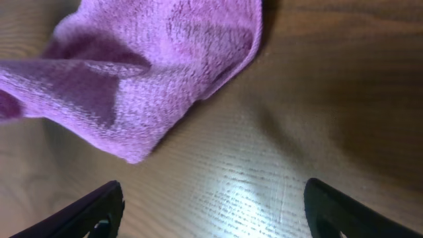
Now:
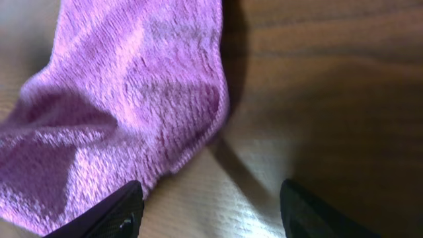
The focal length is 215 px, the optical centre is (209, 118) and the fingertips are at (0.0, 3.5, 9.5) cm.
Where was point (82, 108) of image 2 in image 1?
[117, 49]
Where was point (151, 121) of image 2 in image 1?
[195, 52]
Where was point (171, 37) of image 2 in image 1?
out of view
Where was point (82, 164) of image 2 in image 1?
[127, 90]
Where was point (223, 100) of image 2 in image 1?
[256, 41]
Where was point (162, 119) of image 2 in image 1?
[208, 50]
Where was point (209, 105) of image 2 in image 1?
[245, 43]
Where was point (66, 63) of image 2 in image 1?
[106, 6]
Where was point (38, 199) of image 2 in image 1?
[94, 112]
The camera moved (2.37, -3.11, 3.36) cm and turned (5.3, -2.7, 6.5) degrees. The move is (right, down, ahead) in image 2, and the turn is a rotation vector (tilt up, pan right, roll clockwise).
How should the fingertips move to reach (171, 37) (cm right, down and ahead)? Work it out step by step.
Same point in image 1: out of view, so can't triangulate
Depth by eye ≈ 11.7 cm
Right of the camera = (x - centre x) × depth / focal length = (171 - 209) × 11.7 / 215 = -2.1 cm
Down from the camera = (y - centre y) × depth / focal length = (37 - 118) × 11.7 / 215 = -4.4 cm
From the fingertips = (right, down, depth) - fingertips = (-2.1, -4.4, 11.7) - (0.0, 3.5, 9.5) = (-2.1, -7.9, 2.2) cm
Is that point where the fingertips would close? no
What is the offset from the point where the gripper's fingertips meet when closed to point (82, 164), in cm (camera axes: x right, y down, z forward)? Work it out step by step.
Same point in image 1: (127, 90)
Lens distortion: small
Corrected for the turn = (127, 90) rotated by (-5.3, 2.7, -6.5) degrees = (137, 119)
Parallax in x = 137 - 82 = 55 px
Pixels from centre = 137 - 209 = -72 px
Depth = (focal length × move right - pixels from centre × move ahead) / parallax = (215 × 2.37 - (-72) × 3.36) / 55 = (509.55 - (-241.92)) / 55 = 751.47 / 55 = 13.7 cm
Right of the camera = (x - centre x) × depth / focal length = (82 - 209) × 13.7 / 215 = -8.1 cm
Down from the camera = (y - centre y) × depth / focal length = (164 - 118) × 13.7 / 215 = 2.9 cm
From the fingertips = (right, down, depth) - fingertips = (-8.1, 2.9, 13.7) - (0.0, 3.5, 9.5) = (-8.1, -0.6, 4.2) cm
Is that point where the fingertips would close? no
